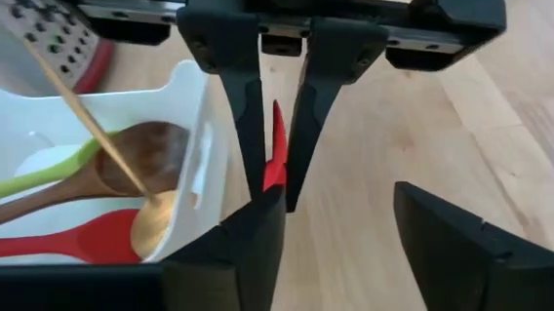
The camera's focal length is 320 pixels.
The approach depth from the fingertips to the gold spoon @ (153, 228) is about 6.9 cm.
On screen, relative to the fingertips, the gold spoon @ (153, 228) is lower.
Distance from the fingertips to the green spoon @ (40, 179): 20.3 cm.
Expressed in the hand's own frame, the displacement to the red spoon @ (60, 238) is 15.1 cm to the left, 5.9 cm down and 5.1 cm forward.
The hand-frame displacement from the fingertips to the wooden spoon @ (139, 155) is 13.0 cm to the left, 3.3 cm down and 11.0 cm forward.
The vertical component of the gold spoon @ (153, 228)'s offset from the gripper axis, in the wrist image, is 6.4 cm down.
